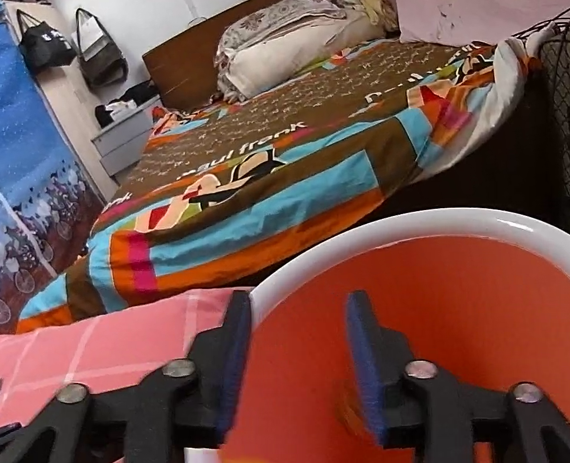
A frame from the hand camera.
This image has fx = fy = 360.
Say the depth of the spot at 486,308.
Answer: I'd say 25.5 cm.
What is the depth value of the spot at 155,104?
Answer: Depth: 210.3 cm.
How far is the spot at 342,360 from where the picture was taken?
Answer: Roughly 30.4 cm from the viewpoint.
How far is the spot at 533,150 from where the picture was taken?
Answer: It's about 51.2 cm away.
Where along the depth axis is the spot at 349,86, counting from the camera?
Answer: 109.6 cm from the camera.
Camera distance of the spot at 213,36?
Answer: Estimated at 205.9 cm.
How far is the spot at 203,273 from where the picture was taken?
Answer: Close to 56.8 cm.
